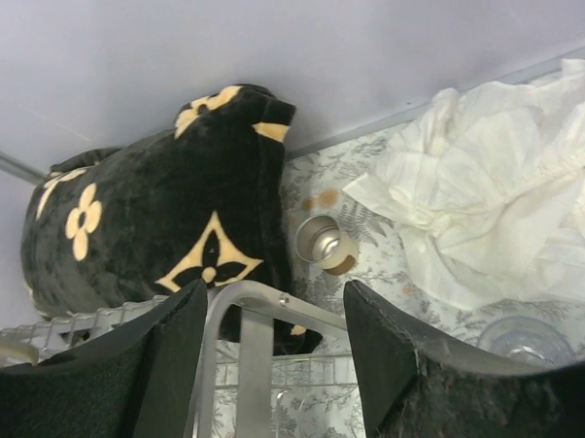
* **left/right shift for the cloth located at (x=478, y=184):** Right 25 cm
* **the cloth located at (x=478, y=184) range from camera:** 46 cm
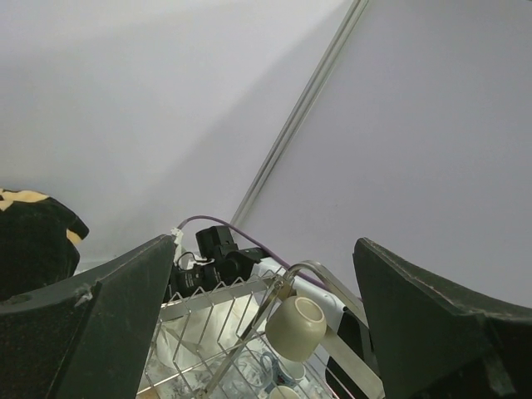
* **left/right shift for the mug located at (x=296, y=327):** Right 4 cm
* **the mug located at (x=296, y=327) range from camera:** 37 cm
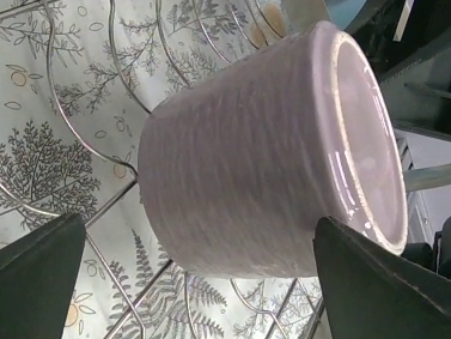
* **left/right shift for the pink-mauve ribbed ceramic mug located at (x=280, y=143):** Right 3 cm
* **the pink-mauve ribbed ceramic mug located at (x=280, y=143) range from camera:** 16 cm
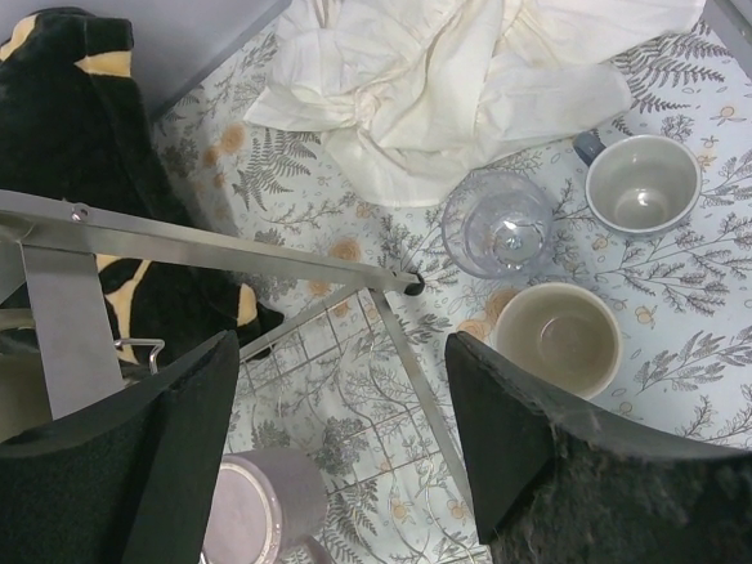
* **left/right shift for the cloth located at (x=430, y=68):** Right 8 cm
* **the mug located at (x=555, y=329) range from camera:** 42 cm
